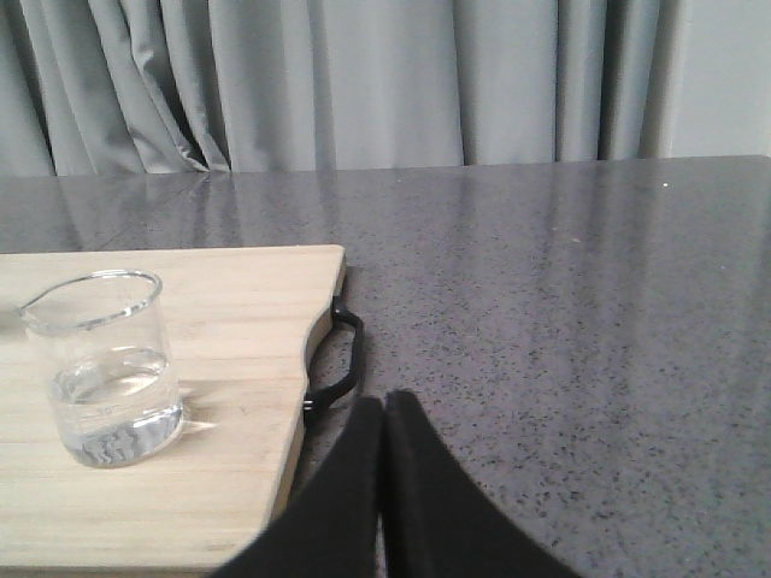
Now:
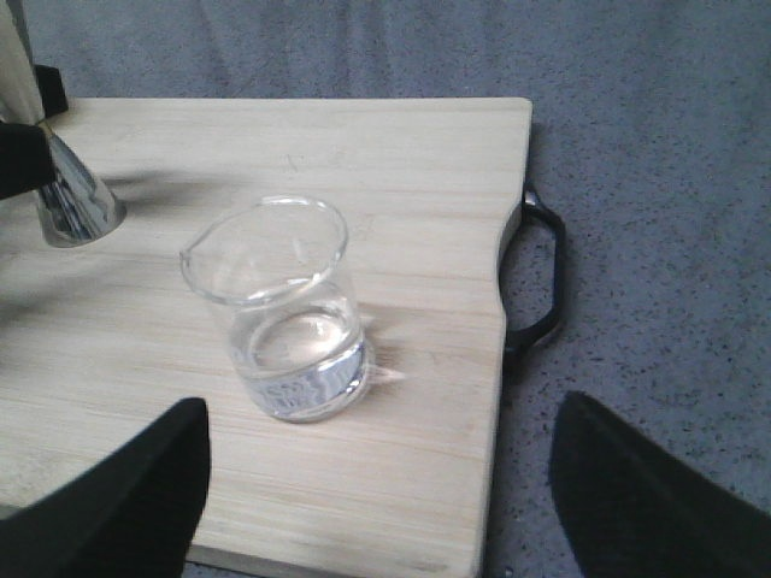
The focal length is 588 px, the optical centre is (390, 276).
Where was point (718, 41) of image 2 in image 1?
[488, 216]
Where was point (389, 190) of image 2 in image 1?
[220, 305]
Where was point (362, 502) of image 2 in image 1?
[163, 514]
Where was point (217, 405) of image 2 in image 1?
[33, 463]
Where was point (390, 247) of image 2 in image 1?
[216, 341]
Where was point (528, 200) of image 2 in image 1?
[337, 310]
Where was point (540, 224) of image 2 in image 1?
[348, 328]
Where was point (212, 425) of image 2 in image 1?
[25, 478]
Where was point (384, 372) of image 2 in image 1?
[197, 424]
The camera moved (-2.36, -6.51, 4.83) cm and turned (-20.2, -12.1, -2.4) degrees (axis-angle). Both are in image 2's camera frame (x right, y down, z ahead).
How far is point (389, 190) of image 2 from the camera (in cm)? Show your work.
Match in image 1: (220, 305)
Lens distortion: small
With the camera's turn undone = (220, 305) rotated by (20.2, 12.1, 2.4) degrees = (348, 89)
Shift in y = 89 - 190 = -101 px
Pixels from centre = 89 - 276 = -187 px
Depth = (focal length * move down - pixels from centre * move ahead) / shift = (588 * (-6.51) - (-187) * 4.83) / (-101) = (-3827.88 - (-903.21)) / (-101) = -2924.67 / (-101) = 29.0 cm
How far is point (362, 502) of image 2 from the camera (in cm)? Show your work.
Match in image 1: (163, 514)
Lens distortion: small
With the camera's turn undone = (163, 514) rotated by (20.2, 12.1, 2.4) degrees = (304, 282)
Shift in y = 282 - 502 = -220 px
Pixels from centre = 282 - 276 = 6 px
Depth = (focal length * move down - pixels from centre * move ahead) / shift = (588 * (-6.51) - 6 * 4.83) / (-220) = (-3827.88 - 28.98) / (-220) = -3856.86 / (-220) = 17.5 cm
